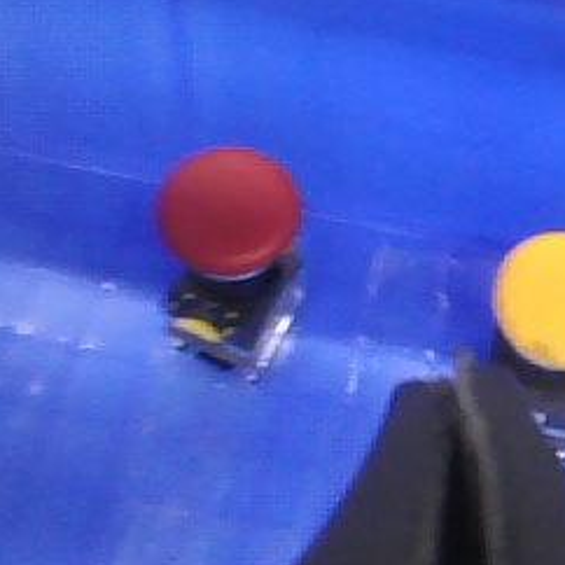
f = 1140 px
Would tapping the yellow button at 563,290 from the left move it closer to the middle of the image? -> no
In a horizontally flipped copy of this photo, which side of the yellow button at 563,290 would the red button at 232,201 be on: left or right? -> right
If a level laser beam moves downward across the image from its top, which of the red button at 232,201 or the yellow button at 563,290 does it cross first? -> the red button
